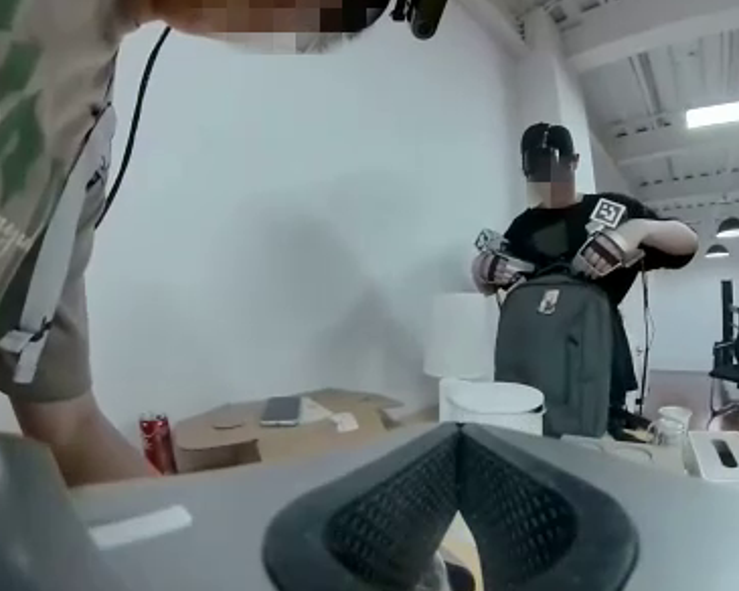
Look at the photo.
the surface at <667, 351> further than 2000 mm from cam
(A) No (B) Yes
B
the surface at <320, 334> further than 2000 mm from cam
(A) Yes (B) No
B
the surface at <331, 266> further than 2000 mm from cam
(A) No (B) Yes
A
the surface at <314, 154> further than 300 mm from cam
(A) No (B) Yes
B
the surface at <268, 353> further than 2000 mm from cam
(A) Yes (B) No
B
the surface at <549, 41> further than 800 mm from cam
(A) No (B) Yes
B
